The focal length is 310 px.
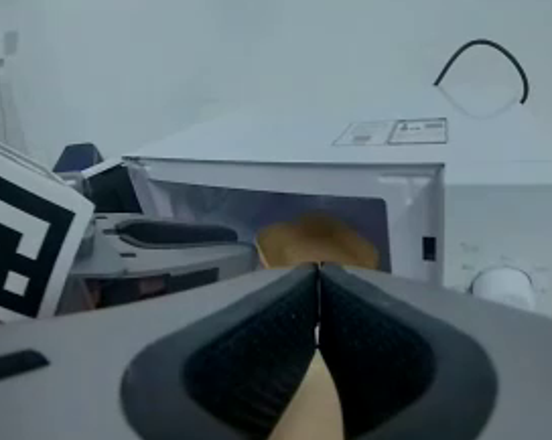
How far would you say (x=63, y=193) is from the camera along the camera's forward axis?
12.5cm

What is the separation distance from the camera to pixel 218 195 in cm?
42.9

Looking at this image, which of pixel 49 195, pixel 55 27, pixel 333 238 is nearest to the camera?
pixel 49 195

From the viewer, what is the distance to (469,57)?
0.51m

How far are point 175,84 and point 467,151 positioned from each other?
3.276 ft

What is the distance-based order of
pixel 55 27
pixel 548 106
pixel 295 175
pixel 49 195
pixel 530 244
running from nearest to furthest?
pixel 49 195
pixel 530 244
pixel 295 175
pixel 548 106
pixel 55 27

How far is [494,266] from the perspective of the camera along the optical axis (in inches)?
6.61

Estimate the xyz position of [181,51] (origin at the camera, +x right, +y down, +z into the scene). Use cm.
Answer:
(-32.4, -51.6, 87.3)

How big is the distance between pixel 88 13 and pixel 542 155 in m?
1.53

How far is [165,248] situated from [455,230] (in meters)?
0.18

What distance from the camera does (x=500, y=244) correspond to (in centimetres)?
15.8

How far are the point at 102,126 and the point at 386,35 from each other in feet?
4.28

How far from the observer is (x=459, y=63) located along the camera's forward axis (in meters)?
0.53

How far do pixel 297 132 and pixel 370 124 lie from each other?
7.4 cm

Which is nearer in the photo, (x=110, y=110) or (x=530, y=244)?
(x=530, y=244)

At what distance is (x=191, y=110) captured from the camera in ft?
3.23

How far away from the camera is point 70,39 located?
3.795 ft

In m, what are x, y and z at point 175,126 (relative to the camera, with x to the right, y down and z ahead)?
(-0.370, -0.317, 1.064)

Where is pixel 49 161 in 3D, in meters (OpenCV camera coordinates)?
(-1.538, -0.287, 1.885)

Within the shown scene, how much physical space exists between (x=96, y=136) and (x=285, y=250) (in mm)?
1392

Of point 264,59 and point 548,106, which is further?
point 264,59

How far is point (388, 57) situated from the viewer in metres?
0.60

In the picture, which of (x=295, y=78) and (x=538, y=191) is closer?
(x=538, y=191)
